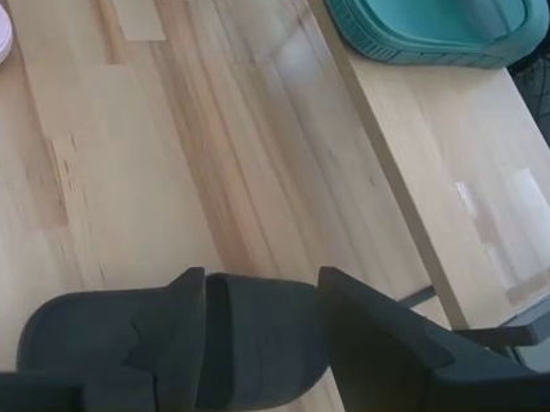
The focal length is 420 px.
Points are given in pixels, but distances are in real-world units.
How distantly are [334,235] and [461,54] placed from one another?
187 millimetres

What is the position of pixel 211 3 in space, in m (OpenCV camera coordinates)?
(-0.070, -0.219, 0.446)

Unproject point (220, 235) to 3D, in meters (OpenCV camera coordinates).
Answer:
(-0.047, 0.025, 0.352)

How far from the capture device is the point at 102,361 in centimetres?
5.8

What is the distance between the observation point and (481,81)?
1.218ft

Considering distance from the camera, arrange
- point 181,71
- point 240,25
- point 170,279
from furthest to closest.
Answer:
point 240,25 > point 181,71 > point 170,279

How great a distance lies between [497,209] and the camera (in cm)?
32.0

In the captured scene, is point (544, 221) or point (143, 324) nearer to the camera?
point (143, 324)

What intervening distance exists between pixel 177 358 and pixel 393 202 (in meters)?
0.436

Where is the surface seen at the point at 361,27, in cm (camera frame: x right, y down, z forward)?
(5.5, -11.4, 27.5)

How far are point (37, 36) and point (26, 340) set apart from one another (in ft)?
0.819

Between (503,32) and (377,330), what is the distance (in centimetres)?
34.9

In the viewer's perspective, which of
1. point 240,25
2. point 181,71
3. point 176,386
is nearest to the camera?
point 176,386

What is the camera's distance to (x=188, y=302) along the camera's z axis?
0.264 feet

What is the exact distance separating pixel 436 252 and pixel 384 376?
214 millimetres

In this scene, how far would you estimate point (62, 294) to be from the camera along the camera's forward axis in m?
0.271

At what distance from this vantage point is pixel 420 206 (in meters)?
0.279

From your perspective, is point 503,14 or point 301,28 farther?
point 301,28

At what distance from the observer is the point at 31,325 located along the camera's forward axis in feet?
0.774

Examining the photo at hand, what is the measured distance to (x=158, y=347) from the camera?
6.2 centimetres

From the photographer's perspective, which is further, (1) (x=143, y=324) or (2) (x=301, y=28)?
(2) (x=301, y=28)

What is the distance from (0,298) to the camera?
0.252 meters

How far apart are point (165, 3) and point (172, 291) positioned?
16.06 inches
